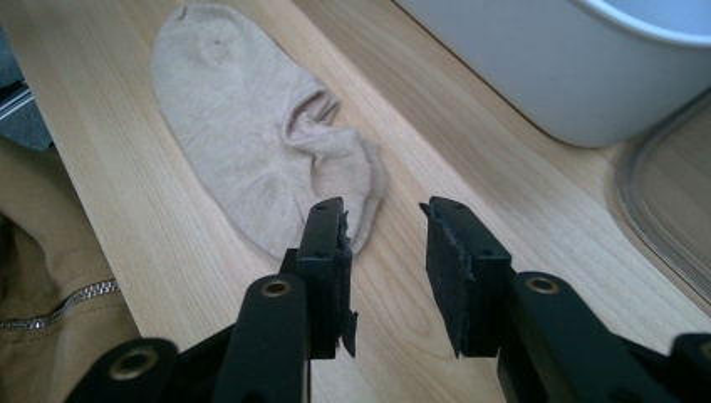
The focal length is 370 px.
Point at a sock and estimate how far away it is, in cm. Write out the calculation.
Pixel: (252, 126)
Edges: (208, 190), (317, 81)
Apparent span = √((317 - 208)² + (190 - 81)²) = 154 px
Real span ≈ 8.7 cm
Depth = focal length · real span / apparent span = 370 · 8.7 / 154 = 20.9 cm
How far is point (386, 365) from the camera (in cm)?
16.1
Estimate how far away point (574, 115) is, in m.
0.152
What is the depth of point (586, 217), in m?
0.166
